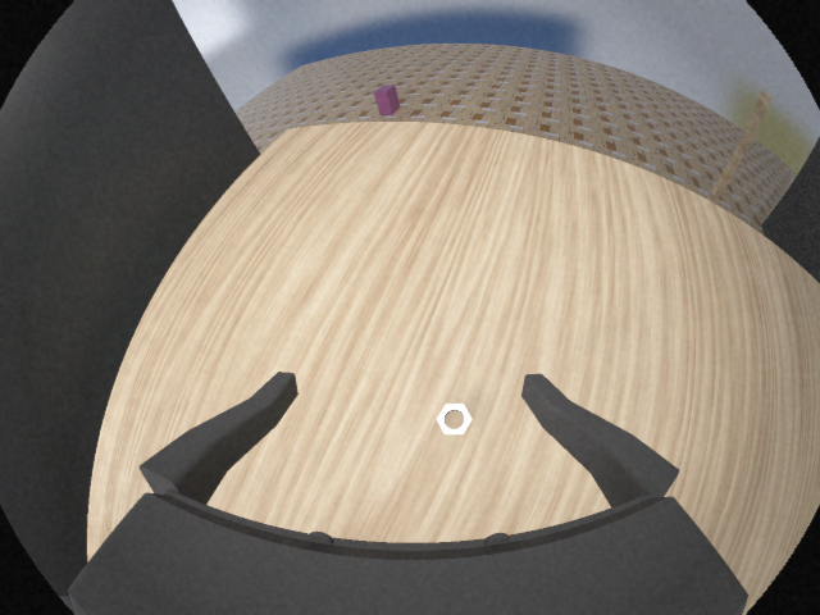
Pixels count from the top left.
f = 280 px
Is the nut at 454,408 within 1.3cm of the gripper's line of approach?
Nope
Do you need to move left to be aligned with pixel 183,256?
Yep
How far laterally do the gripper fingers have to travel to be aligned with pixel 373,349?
Left 2cm
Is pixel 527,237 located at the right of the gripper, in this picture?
Yep
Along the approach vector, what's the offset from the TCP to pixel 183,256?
Roughly 16cm
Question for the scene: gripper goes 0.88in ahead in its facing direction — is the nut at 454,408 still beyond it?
Nope
